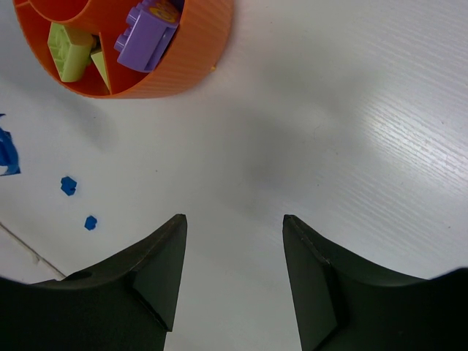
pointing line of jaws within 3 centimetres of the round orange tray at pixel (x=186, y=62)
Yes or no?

No.

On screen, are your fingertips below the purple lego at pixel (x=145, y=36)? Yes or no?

Yes.

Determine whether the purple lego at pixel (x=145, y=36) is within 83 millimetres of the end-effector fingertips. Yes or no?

No.

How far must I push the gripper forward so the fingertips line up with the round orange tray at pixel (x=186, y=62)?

Still 11.3 centimetres.

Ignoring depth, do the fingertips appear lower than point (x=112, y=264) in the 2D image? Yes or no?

No.

